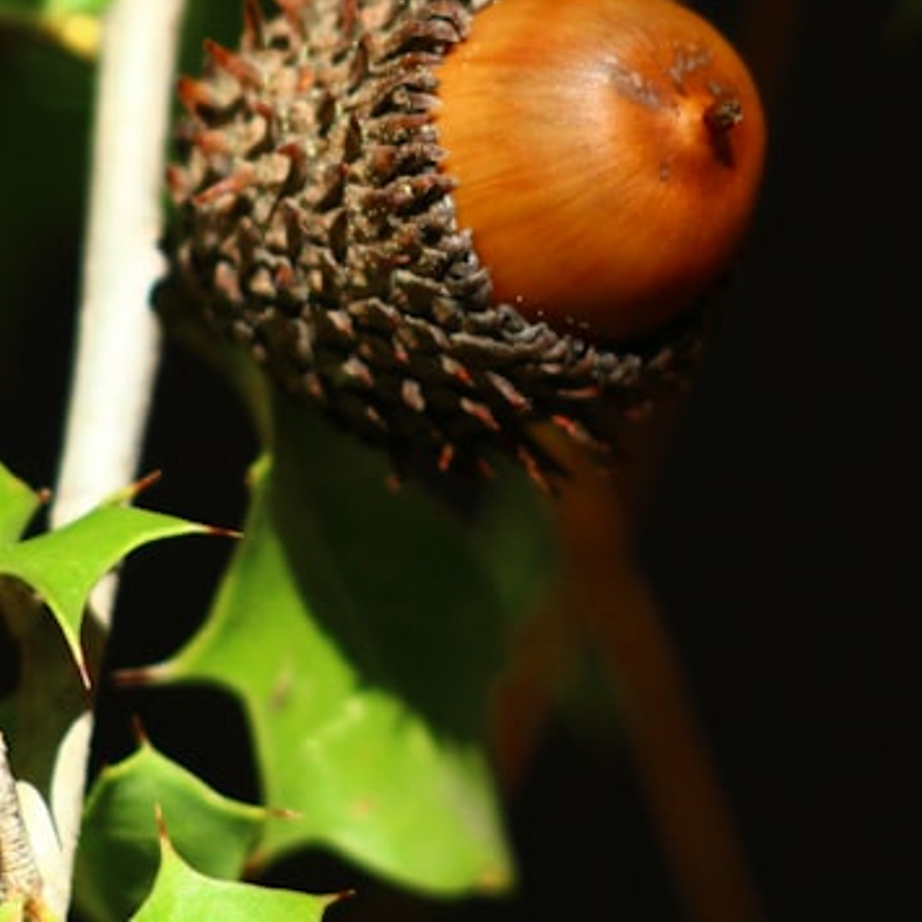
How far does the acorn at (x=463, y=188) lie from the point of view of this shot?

15.3 cm

